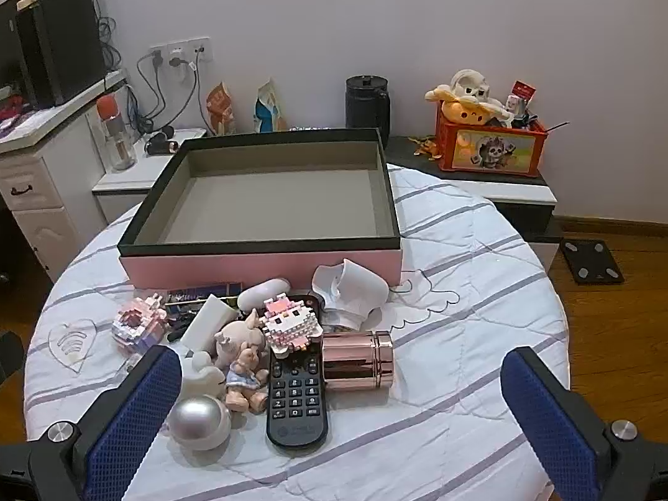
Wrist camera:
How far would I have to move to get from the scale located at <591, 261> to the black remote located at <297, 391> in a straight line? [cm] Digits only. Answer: 151.7
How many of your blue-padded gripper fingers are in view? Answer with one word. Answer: Two
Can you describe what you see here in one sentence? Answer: A cloth-covered round table holds an open, empty pink box with dark edges and a cluster of small items in front of it, including a black remote, a shiny ball and small figurines, with cabinets and a wall behind.
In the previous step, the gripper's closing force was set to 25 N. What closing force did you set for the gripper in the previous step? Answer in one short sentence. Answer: The closing force was set to 25 N.
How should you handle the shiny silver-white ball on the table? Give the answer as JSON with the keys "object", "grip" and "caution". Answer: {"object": "shiny silver-white ball", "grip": "close gently on opposite sides at its widest part", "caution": "it may roll or slip, so avoid nudging it before the grip is secure"}
